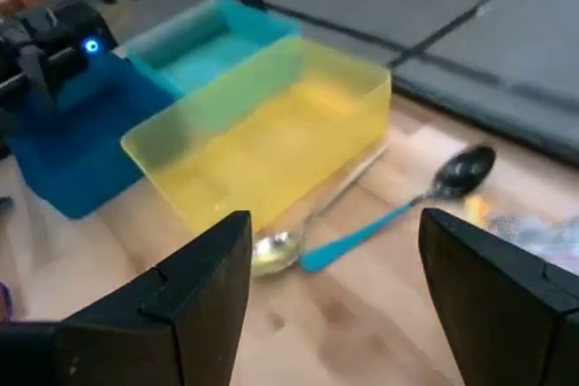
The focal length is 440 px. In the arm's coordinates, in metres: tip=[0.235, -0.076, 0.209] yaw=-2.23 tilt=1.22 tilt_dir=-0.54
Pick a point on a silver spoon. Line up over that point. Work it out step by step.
Silver spoon: pixel (277, 249)
Where the gripper would land: below the image
Gap right in the image ≈ -0.098 m
Gap up in the image ≈ 0.158 m
Image right, in the arm's axes = (cos(yaw), sin(yaw)) = (cos(-2.23), sin(-2.23)) = (-0.612, -0.790)
Image up, in the arm's axes = (-sin(yaw), cos(yaw)) = (0.790, -0.612)
Move = gap right · image right + gap up · image up = -0.098 · (-0.612, -0.790) + 0.158 · (0.790, -0.612) = (0.185, -0.019) m
Target = tip + move = (0.235, -0.076) + (0.185, -0.019) = (0.420, -0.095) m
Distance to move = √(0.185² + (-0.019)²) = 0.186 m
Lined up before the move (within 0.02 m)? 0.186 ≥ 0.02, so no
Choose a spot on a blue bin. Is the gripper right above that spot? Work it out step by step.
Blue bin: pixel (76, 168)
Where the gripper would land: below the image
Gap right in the image ≈ -0.309 m
Gap up in the image ≈ 0.265 m
Image right, in the arm's axes = (cos(yaw), sin(yaw)) = (cos(-2.23), sin(-2.23)) = (-0.612, -0.790)
Image up, in the arm's axes = (-sin(yaw), cos(yaw)) = (0.790, -0.612)
Move = gap right · image right + gap up · image up = -0.309 · (-0.612, -0.790) + 0.265 · (0.790, -0.612) = (0.398, 0.082) m
Target = tip + move = (0.235, -0.076) + (0.398, 0.082) = (0.633, 0.006) m
Distance to move = √(0.398² + 0.082²) = 0.406 m
Lined up (within 0.02 m)? 0.406 ≥ 0.02, so no
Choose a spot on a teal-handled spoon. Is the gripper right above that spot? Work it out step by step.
Teal-handled spoon: pixel (463, 171)
Where the gripper would land: below the image
Gap right in the image ≈ 0.074 m
Gap up in the image ≈ 0.219 m
Image right, in the arm's axes = (cos(yaw), sin(yaw)) = (cos(-2.23), sin(-2.23)) = (-0.612, -0.790)
Image up, in the arm's axes = (-sin(yaw), cos(yaw)) = (0.790, -0.612)
Move = gap right · image right + gap up · image up = 0.074 · (-0.612, -0.790) + 0.219 · (0.790, -0.612) = (0.128, -0.192) m
Target = tip + move = (0.235, -0.076) + (0.128, -0.192) = (0.363, -0.268) m
Distance to move = √(0.128² + (-0.192)²) = 0.231 m
Lined up (within 0.02 m)? 0.231 ≥ 0.02, so no
